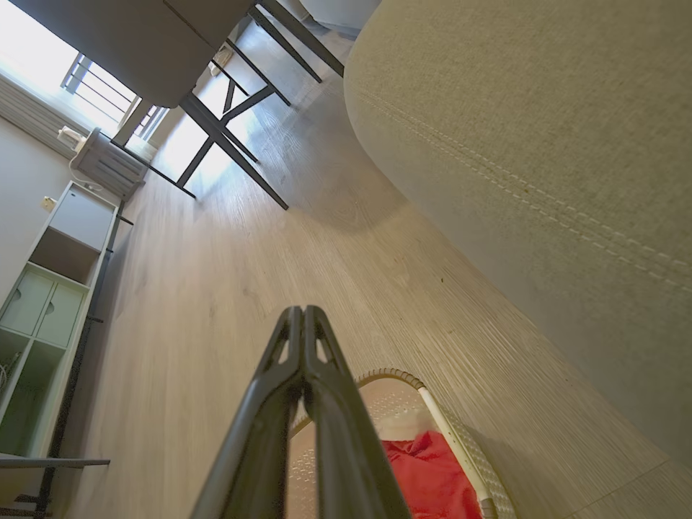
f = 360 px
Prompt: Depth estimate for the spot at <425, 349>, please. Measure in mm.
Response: 572

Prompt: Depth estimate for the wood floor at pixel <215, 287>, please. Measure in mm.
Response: 1158

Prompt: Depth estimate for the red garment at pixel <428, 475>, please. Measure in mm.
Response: 418

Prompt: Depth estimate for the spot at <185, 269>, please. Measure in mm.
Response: 1398

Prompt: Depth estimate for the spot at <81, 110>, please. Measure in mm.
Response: 2886

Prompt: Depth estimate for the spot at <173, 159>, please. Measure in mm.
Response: 2510

